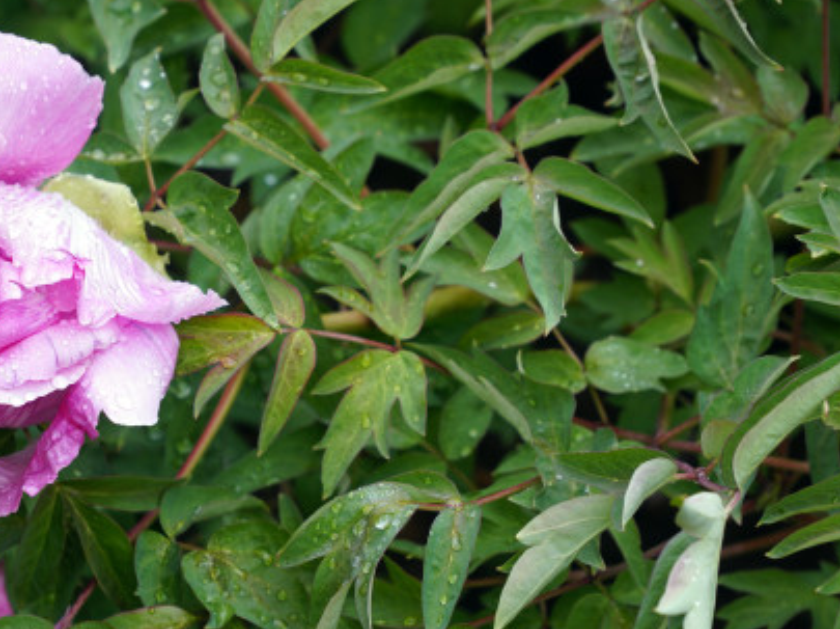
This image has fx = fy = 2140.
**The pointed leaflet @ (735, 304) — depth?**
approximately 0.791 m

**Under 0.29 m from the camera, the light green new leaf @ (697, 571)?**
no

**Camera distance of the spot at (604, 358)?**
approximately 0.817 m

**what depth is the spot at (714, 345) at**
approximately 0.795 m

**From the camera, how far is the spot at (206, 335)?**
approximately 0.753 m

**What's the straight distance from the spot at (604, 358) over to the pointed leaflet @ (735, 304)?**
approximately 0.054 m

